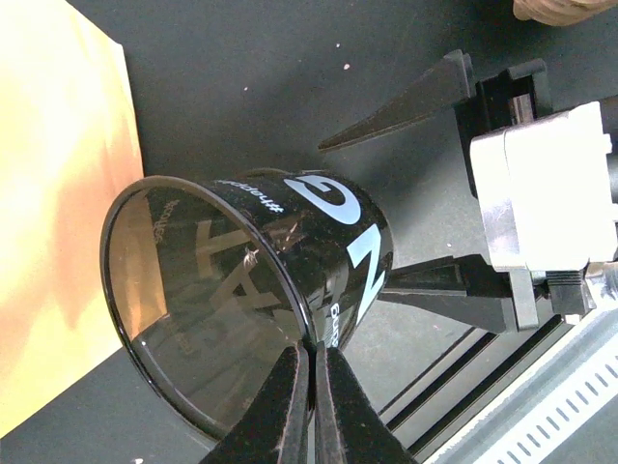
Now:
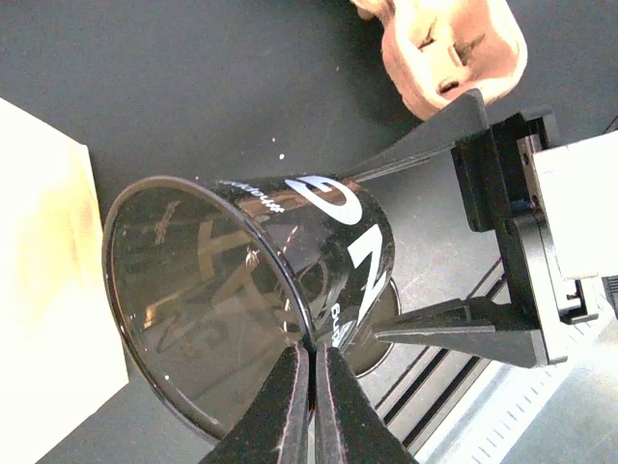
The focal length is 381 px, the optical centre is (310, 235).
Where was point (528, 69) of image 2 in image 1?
out of view
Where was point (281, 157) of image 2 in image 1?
[345, 67]
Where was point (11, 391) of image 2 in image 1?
[33, 310]
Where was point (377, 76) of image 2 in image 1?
out of view
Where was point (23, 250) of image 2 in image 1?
[44, 150]
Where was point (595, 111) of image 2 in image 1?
out of view
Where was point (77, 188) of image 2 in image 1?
[111, 90]
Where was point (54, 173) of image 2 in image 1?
[82, 66]
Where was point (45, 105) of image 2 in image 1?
out of view
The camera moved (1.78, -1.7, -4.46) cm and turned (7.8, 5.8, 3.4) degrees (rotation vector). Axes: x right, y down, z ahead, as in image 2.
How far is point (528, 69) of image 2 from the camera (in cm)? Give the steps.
Match in image 1: out of view, so can't triangulate
Depth by eye ≈ 39.0 cm
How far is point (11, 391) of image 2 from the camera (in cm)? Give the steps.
Match in image 1: (33, 310)
Lens distortion: small
With the camera's turn undone = (33, 310) rotated by (-7.8, -5.8, -3.4) degrees = (-37, 395)
Shift in x = -37 - 11 = -48 px
Pixels from centre = -37 - 310 = -347 px
Depth = (focal length × move right - pixels from centre × move ahead) / shift = (381 × 1.78 - (-347) × (-4.46)) / (-48) = (678.18 - 1547.62) / (-48) = -869.44 / (-48) = 18.1 cm
